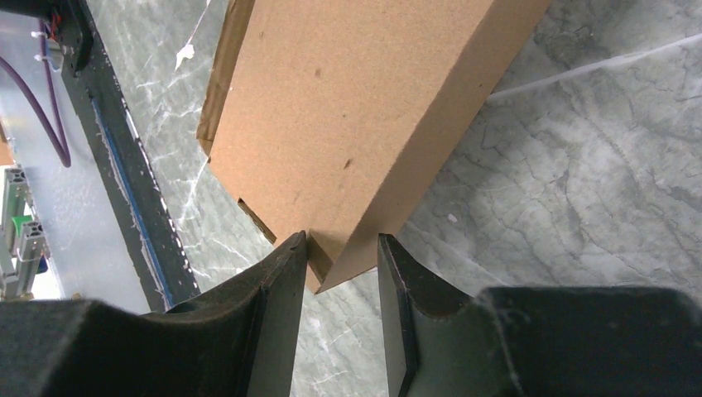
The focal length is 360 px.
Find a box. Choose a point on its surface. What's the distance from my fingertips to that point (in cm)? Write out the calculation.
Where the fingertips would meet: at (343, 242), depth: about 14.9 cm
Box: at (364, 80), depth: about 11.9 cm
Forward = object depth - fingertip depth = 11.9 - 14.9 = -3.0 cm
Right of the fingertips: about 0.8 cm
Down from the fingertips: about -5.7 cm
Distance = sqrt(forward^2 + right^2 + down^2) = sqrt((-3.0)^2 + 0.8^2 + (-5.7)^2) = 6.5 cm
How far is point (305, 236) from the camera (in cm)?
14.0
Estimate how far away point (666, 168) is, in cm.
11.4
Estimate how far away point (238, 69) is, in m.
0.158
